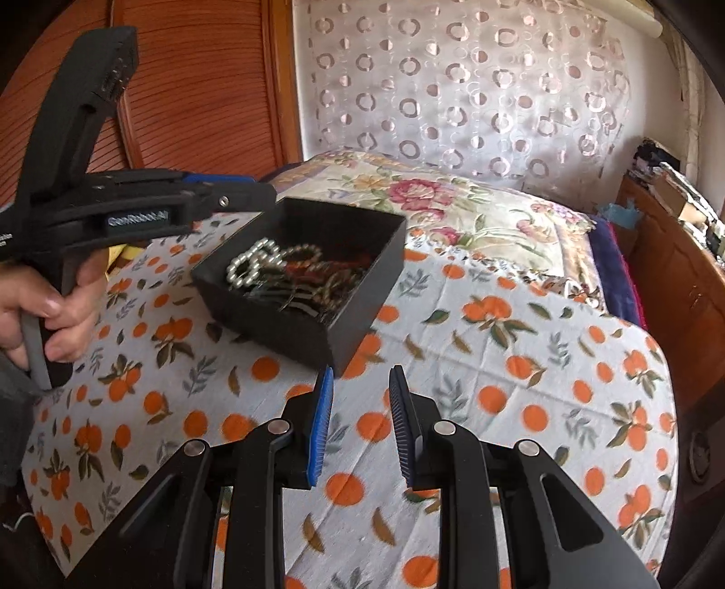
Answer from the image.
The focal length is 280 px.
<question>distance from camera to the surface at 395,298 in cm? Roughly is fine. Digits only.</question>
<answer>23</answer>
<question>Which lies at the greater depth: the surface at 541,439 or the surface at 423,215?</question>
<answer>surface at 423,215</answer>
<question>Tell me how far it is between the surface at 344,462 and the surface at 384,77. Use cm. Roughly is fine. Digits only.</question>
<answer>213</answer>
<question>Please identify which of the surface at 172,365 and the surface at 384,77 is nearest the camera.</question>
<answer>surface at 172,365</answer>
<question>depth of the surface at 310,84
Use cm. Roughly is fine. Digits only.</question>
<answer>164</answer>
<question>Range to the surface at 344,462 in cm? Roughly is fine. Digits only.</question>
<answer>14</answer>
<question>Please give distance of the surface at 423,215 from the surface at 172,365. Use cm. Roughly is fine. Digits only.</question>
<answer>86</answer>
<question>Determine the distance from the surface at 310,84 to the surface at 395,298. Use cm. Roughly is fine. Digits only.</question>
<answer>226</answer>
